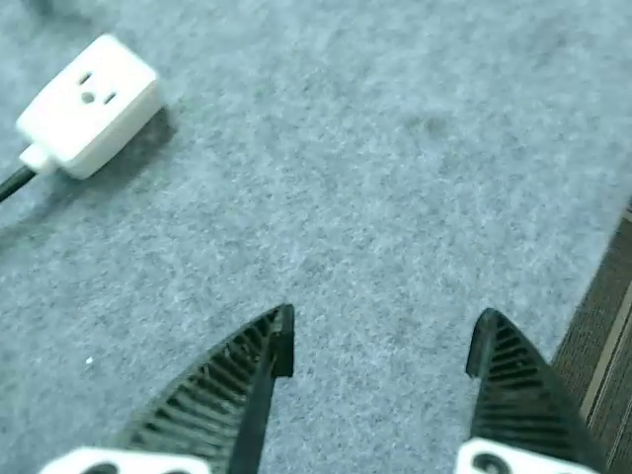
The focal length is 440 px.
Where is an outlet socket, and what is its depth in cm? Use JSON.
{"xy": [86, 107], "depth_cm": 16.2}
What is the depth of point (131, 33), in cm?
19.3
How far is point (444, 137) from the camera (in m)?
0.21
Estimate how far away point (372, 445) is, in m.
0.17
